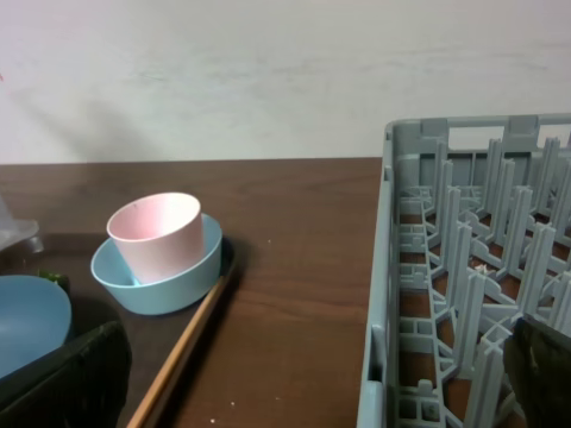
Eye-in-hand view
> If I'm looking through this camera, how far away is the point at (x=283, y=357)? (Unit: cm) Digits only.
30
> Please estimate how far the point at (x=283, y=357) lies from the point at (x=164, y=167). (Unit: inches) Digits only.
19
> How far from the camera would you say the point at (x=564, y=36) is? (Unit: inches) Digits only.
18
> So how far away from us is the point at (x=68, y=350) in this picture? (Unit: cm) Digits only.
8
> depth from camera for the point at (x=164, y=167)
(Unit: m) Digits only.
0.68
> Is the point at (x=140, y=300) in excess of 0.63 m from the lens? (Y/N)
N
